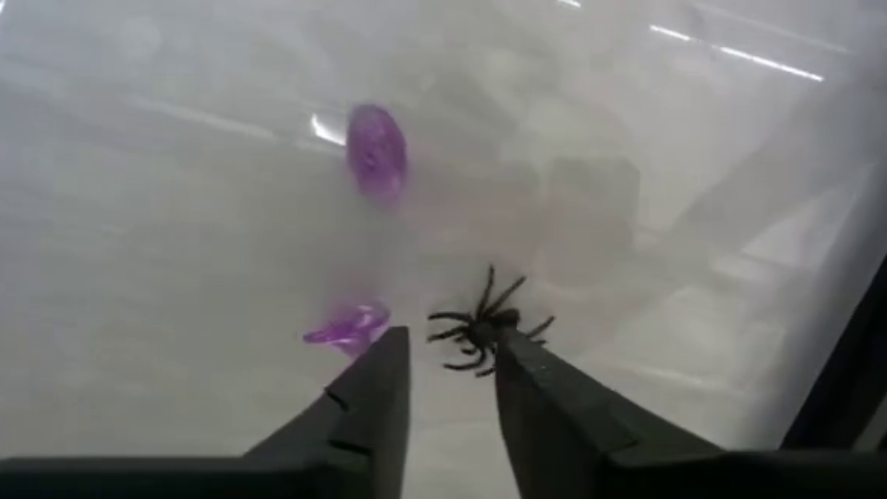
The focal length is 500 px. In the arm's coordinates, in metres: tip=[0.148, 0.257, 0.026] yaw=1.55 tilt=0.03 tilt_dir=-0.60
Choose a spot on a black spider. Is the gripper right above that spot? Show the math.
Black spider: at (482, 327)
Where the gripper would land: (455, 284)
Error right in the picture: about 0.008 m
Error up in the picture: about -0.013 m
Picture right, in the arm's axes = (cos(yaw), sin(yaw)) = (cos(1.55), sin(1.55)) = (0.021, 1.000)
Picture up, in the arm's axes = (-sin(yaw), cos(yaw)) = (-1.000, 0.021)
Move = error right * picture right + error up * picture up = 0.008 * (0.021, 1.000) + (-0.013) * (-1.000, 0.021) = (0.013, 0.008) m
Target = tip + move = (0.148, 0.257) + (0.013, 0.008) = (0.161, 0.265) m
Distance to move = sqrt(0.013^2 + 0.008^2) = 0.015 m
Lined up (within 0.02 m)? 0.015 < 0.02, so yes
